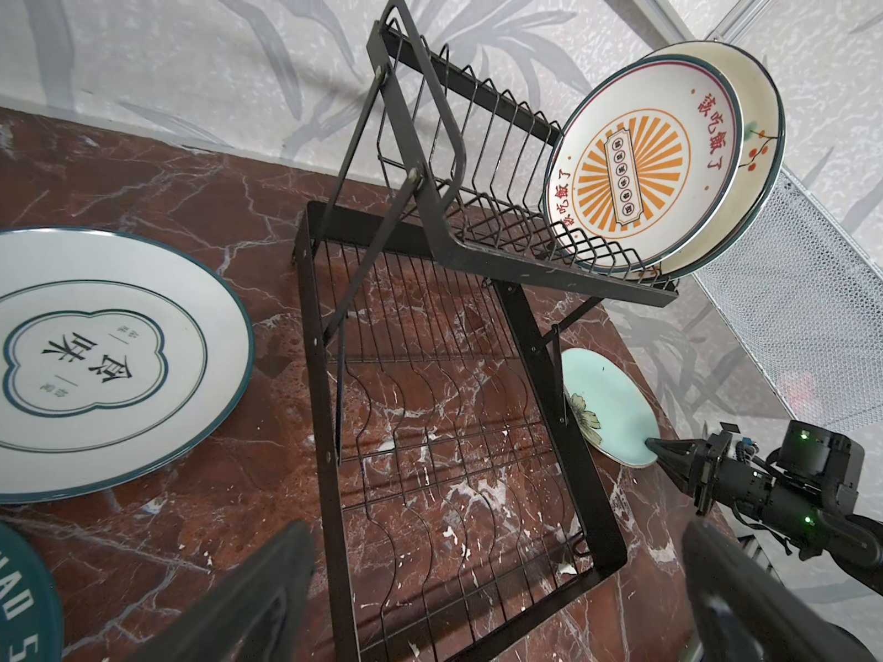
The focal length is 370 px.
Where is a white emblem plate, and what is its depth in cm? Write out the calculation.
Position in the image: (84, 362)
Edge pixels: (111, 233), (111, 486)
Span in the image = 486 - 233 = 253 px
True span: about 19.3 cm
Depth = focal length * true span / span in the image = 370 * 19.3 / 253 = 28.2 cm
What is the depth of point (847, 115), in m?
0.568
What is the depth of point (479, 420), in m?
0.459
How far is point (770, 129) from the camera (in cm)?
28.4
